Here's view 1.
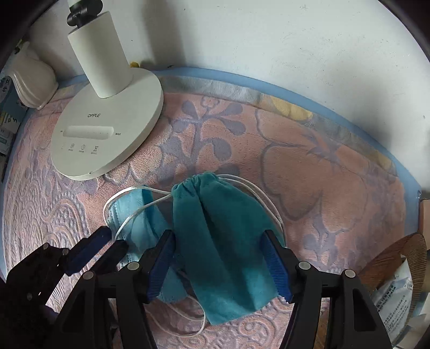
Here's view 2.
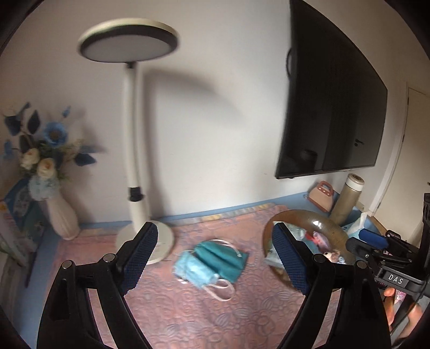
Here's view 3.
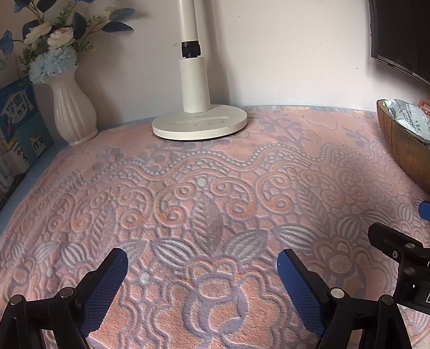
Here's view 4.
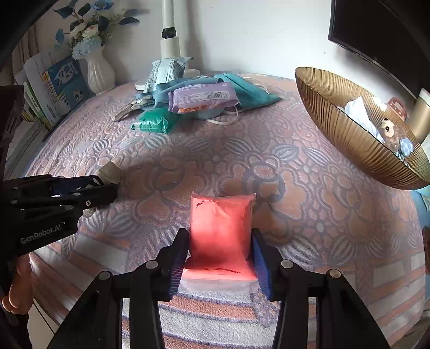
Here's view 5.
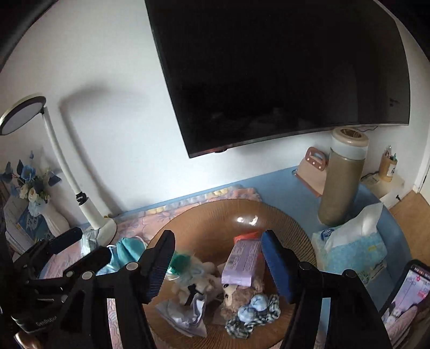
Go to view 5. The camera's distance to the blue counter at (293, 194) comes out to 392 millimeters.
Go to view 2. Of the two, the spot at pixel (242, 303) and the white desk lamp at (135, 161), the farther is the white desk lamp at (135, 161).
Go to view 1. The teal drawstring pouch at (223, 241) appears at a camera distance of 108 millimeters.
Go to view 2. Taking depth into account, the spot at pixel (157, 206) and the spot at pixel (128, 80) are 350 millimeters apart.
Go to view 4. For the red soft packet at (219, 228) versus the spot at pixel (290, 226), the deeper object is the spot at pixel (290, 226).
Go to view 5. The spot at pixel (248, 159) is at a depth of 447 millimeters.
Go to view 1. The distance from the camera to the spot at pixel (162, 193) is 122 millimeters.
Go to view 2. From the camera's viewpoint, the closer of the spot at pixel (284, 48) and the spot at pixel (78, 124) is the spot at pixel (78, 124).
